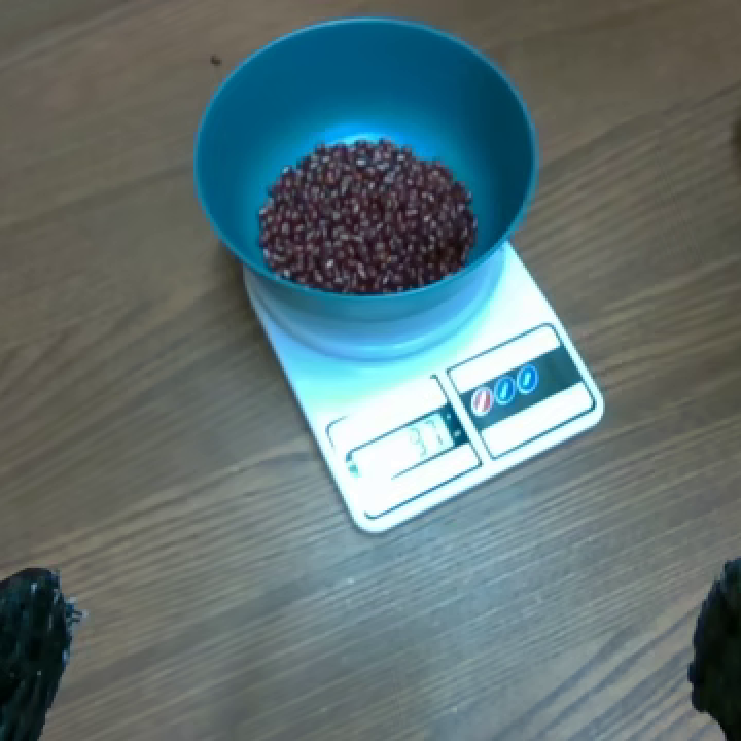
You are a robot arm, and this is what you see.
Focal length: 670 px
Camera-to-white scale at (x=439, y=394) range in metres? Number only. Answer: 0.365
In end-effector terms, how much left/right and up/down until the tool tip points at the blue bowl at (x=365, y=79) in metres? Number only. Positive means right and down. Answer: [-0.016, -0.055]
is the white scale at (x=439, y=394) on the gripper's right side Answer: yep
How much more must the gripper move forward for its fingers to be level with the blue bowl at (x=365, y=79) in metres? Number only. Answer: 0.341
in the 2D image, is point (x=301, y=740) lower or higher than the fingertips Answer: lower
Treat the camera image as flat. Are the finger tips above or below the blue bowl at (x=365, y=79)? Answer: below
